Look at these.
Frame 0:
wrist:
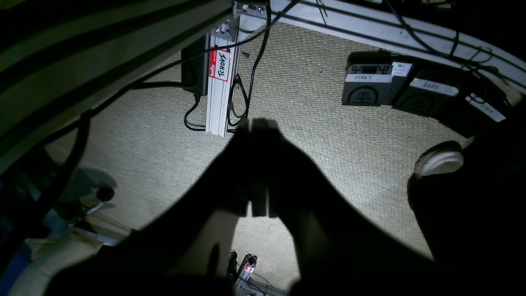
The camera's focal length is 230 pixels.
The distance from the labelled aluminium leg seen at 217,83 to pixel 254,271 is 1275mm.
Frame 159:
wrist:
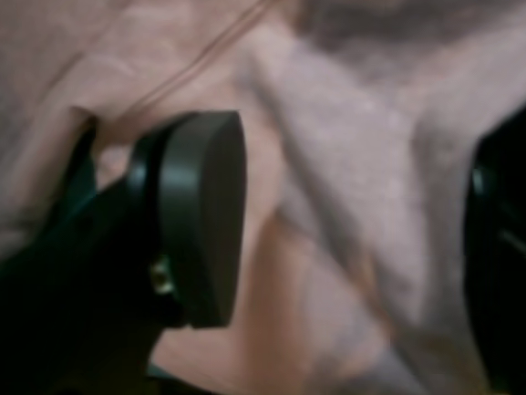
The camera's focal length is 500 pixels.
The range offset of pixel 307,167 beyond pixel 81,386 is 52mm.
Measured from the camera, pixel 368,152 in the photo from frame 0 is 696mm away.
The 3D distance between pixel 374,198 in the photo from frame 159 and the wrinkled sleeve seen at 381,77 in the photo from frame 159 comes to 29mm.
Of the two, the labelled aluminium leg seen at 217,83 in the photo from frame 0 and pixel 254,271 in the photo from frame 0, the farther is pixel 254,271 in the photo from frame 0.
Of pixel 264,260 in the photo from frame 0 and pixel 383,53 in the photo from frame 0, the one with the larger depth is pixel 264,260 in the photo from frame 0.
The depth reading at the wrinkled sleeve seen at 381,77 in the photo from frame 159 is 113mm.
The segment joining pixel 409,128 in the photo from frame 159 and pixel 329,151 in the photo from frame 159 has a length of 21mm.
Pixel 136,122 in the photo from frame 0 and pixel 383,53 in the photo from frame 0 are 835mm apart.
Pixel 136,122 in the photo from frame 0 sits 848mm from the camera.
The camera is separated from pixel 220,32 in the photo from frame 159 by 155mm.
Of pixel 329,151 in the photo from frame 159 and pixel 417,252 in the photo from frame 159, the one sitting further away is pixel 329,151 in the photo from frame 159.
